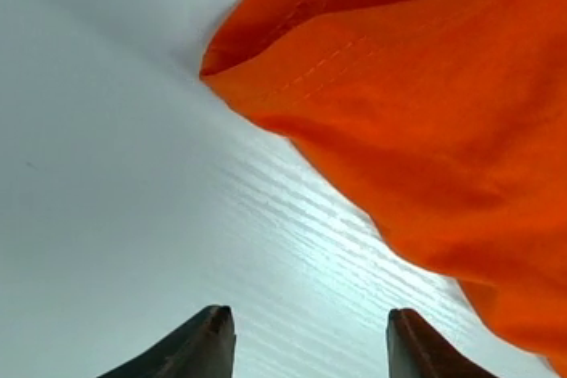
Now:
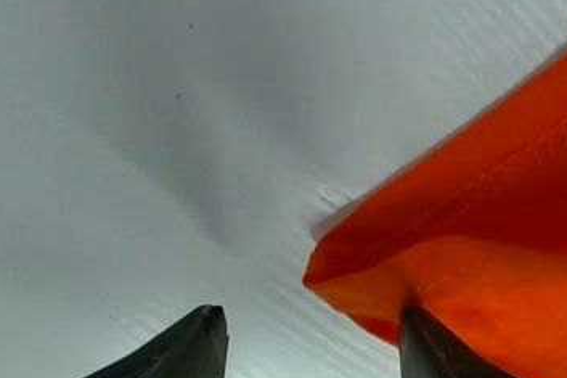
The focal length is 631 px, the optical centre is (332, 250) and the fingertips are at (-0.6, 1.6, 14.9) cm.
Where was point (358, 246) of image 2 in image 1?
[247, 38]
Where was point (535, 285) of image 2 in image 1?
[407, 68]
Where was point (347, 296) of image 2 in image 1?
[242, 93]
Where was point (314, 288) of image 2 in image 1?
[210, 83]
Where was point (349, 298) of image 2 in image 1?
[244, 94]
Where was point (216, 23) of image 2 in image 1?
out of view
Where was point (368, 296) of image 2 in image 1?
[260, 91]
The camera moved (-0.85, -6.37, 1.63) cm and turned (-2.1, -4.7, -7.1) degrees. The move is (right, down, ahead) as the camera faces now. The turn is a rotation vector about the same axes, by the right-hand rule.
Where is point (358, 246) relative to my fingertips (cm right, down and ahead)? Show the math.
Same point in image 1: (247, 38)
Lens distortion: small
Without the rotation = (247, 38) rotated by (2.1, 4.7, 7.1) degrees = (327, 8)
Shift in y = 8 - 246 = -238 px
Pixels from centre = 8 - 250 = -242 px
Depth = (focal length * move down - pixels from centre * move ahead) / shift = (631 * (-6.37) - (-242) * 1.63) / (-238) = (-4019.47 - (-394.46)) / (-238) = -3625.01 / (-238) = 15.2 cm
Right of the camera = (x - centre x) * depth / focal length = (358 - 332) * 15.2 / 631 = 0.6 cm
Down from the camera = (y - centre y) * depth / focal length = (246 - 250) * 15.2 / 631 = -0.1 cm
From the fingertips = (right, down, depth) - fingertips = (0.6, -0.1, 15.2) - (-0.6, 1.6, 14.9) = (1.2, -1.7, 0.3) cm
Would closing now pinch that exact spot? no
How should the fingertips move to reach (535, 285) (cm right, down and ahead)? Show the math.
Same point in image 1: (407, 68)
Lens distortion: small
Without the rotation = (407, 68) rotated by (2.1, 4.7, 7.1) degrees = (485, 54)
Shift in y = 54 - 285 = -231 px
Pixels from centre = 54 - 250 = -196 px
Depth = (focal length * move down - pixels from centre * move ahead) / shift = (631 * (-6.37) - (-196) * 1.63) / (-231) = (-4019.47 - (-319.48)) / (-231) = -3699.99 / (-231) = 16.0 cm
Right of the camera = (x - centre x) * depth / focal length = (535 - 332) * 16.0 / 631 = 5.1 cm
Down from the camera = (y - centre y) * depth / focal length = (285 - 250) * 16.0 / 631 = 0.9 cm
From the fingertips = (right, down, depth) - fingertips = (5.1, 0.9, 16.0) - (-0.6, 1.6, 14.9) = (5.7, -0.7, 1.1) cm
Would closing now pinch that exact spot? no
